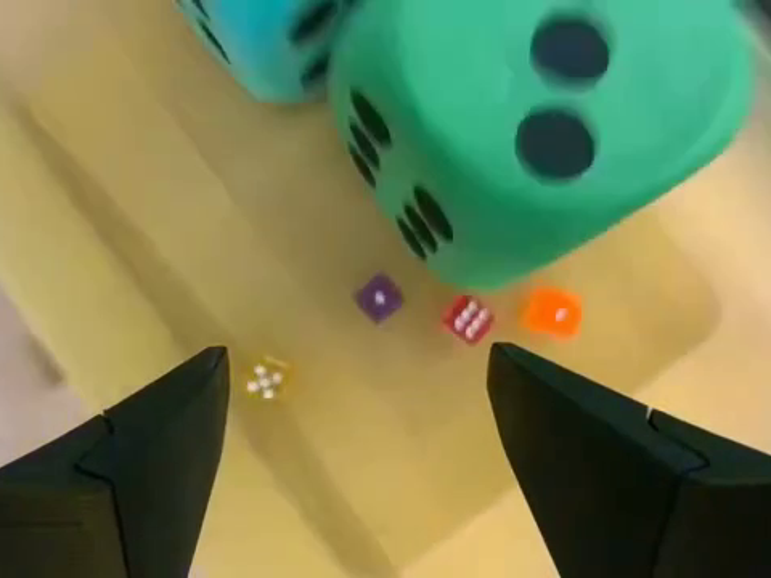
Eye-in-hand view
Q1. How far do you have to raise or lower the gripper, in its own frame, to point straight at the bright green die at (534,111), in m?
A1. 0.052 m up

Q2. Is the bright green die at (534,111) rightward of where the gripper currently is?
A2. yes

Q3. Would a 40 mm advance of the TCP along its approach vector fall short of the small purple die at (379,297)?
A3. yes

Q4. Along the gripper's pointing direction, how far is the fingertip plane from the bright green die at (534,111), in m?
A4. 0.019 m

